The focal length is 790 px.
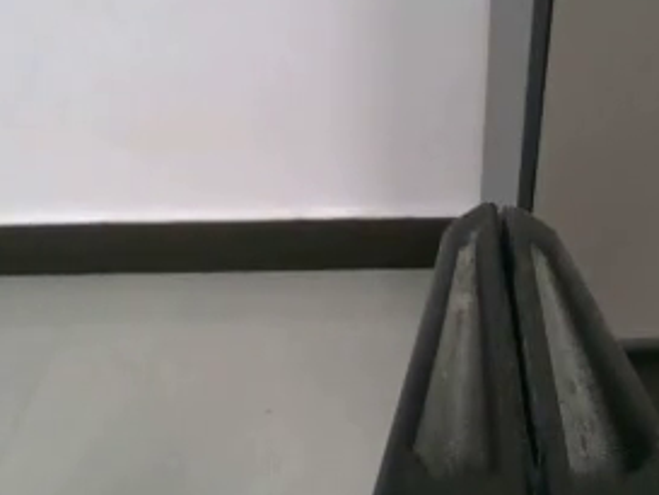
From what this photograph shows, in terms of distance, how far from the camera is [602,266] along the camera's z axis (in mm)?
352

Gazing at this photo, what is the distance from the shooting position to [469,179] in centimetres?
52.5

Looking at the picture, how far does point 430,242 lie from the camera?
1.812 ft

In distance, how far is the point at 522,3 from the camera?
0.980ft

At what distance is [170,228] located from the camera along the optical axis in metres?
0.565
